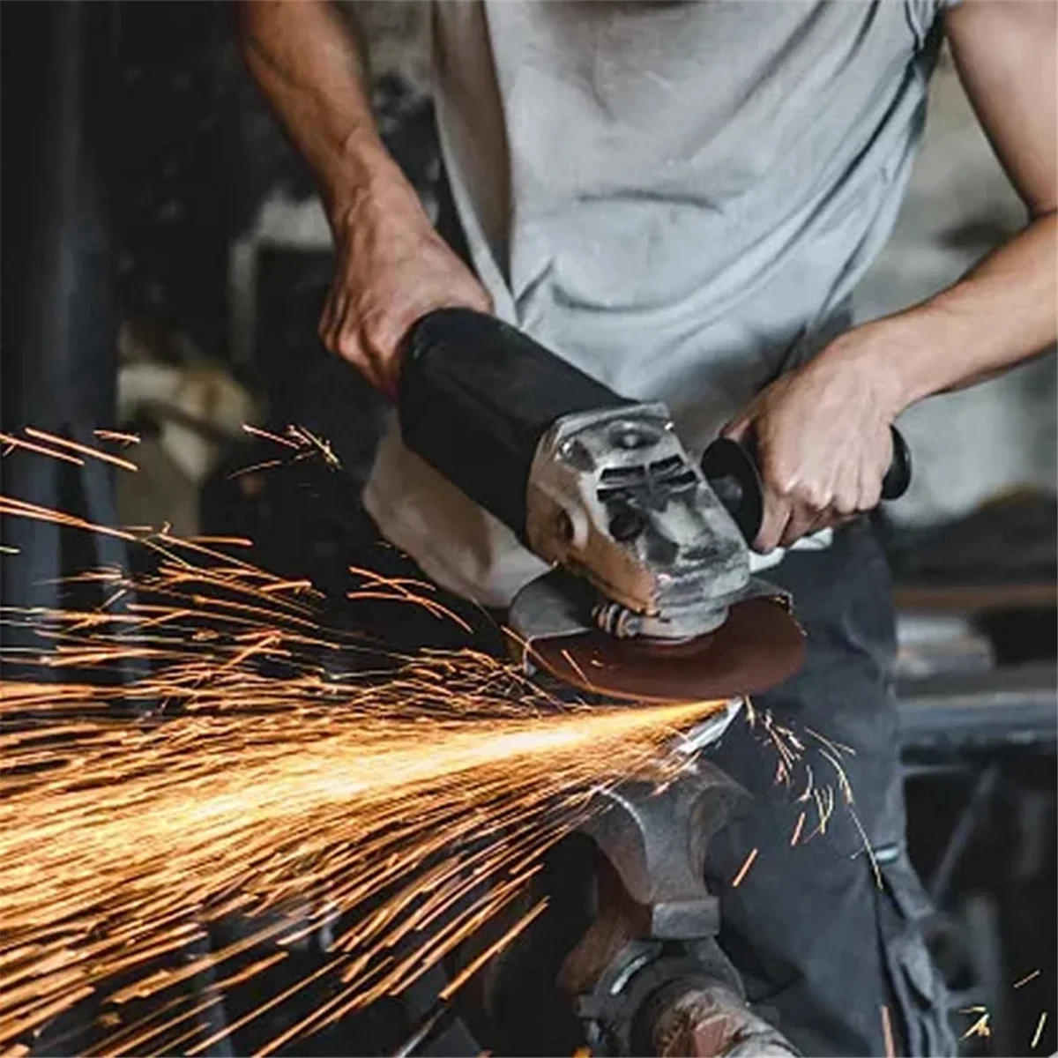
The distance between the lens and the power tool located at (605,517) is 6.7 feet.
By my estimate, the abrasive cutting disc located at (681,665) is 6.8 feet from the camera.
Looking through the camera, pixel (985,654) is about 10.2 feet away.
Between pixel (399,6) and pixel (395,699), the nearer to the camera turns out to be pixel (395,699).
